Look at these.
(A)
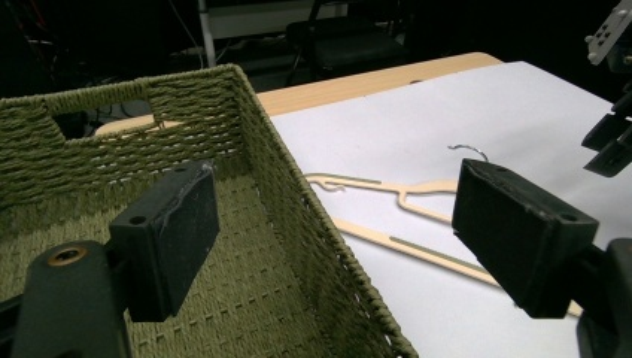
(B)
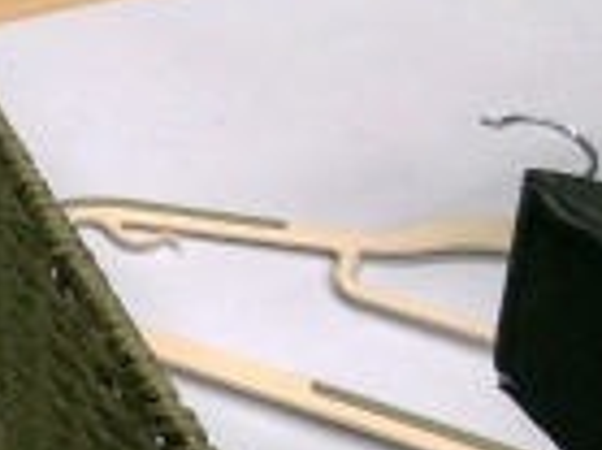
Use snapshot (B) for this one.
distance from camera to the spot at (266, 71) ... 46.1 centimeters
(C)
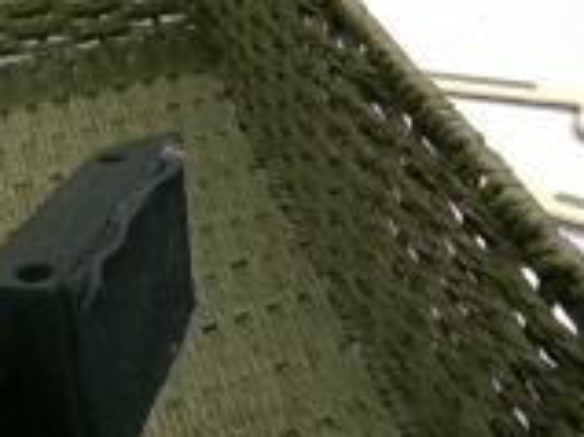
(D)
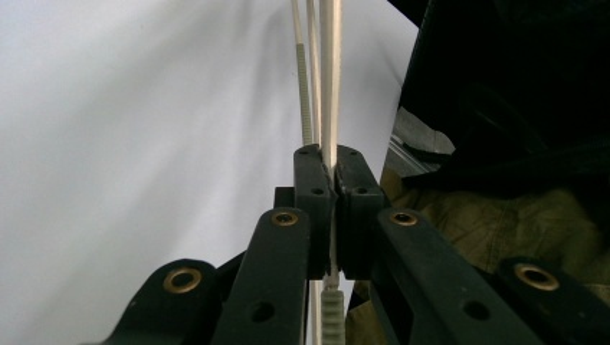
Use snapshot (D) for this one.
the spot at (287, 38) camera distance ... 31.3 centimeters
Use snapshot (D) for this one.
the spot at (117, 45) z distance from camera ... 21.0 centimeters
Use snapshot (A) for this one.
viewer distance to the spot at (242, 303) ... 26.8 centimeters
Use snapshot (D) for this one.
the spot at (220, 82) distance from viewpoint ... 24.3 centimeters
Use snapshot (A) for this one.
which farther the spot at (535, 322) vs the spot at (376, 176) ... The spot at (376, 176)
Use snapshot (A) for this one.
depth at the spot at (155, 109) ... 31.9 centimeters
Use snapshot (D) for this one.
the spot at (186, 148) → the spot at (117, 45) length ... 8.7 centimeters
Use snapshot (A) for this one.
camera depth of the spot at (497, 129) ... 47.8 centimeters
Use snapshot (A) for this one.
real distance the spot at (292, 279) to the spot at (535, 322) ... 21.2 centimeters
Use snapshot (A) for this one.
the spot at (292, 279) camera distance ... 28.6 centimeters
